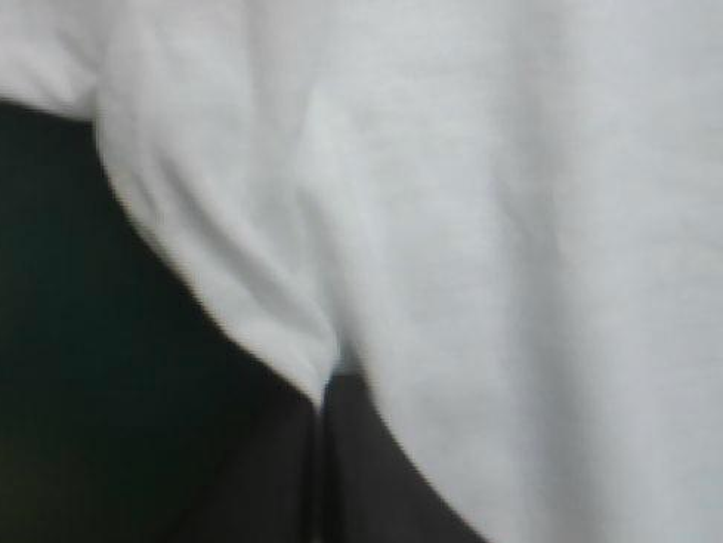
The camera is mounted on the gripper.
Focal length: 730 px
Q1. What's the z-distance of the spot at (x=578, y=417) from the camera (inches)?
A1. roughly 5.0 in

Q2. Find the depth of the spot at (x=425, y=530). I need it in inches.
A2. roughly 3.0 in

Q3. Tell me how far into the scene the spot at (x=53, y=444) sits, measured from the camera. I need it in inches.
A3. roughly 4.5 in

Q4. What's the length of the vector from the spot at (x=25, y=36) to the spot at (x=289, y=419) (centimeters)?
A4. roughly 6.7 cm

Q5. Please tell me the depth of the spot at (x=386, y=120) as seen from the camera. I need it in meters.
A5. roughly 0.116 m

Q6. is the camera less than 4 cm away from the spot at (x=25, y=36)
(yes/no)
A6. no

